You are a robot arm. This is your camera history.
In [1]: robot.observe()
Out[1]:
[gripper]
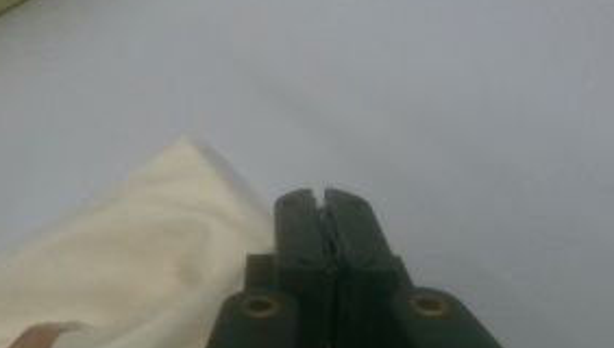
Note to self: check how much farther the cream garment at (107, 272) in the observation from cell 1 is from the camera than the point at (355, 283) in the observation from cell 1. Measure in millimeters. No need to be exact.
62 mm
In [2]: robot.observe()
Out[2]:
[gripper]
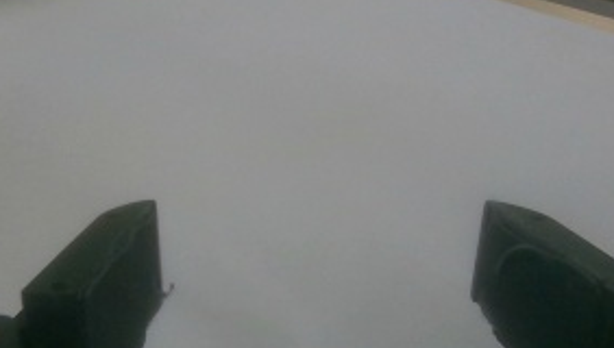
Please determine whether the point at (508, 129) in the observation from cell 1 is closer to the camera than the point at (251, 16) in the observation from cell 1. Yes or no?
yes
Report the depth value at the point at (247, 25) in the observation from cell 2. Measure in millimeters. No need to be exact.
346 mm
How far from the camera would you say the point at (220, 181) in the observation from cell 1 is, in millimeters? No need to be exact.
168 mm
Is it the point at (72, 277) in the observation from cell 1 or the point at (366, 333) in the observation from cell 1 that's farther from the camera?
the point at (72, 277) in the observation from cell 1
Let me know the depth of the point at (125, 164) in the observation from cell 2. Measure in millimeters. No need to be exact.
219 mm
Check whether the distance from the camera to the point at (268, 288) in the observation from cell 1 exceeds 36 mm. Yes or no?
yes
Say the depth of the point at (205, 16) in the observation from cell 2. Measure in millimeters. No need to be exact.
353 mm
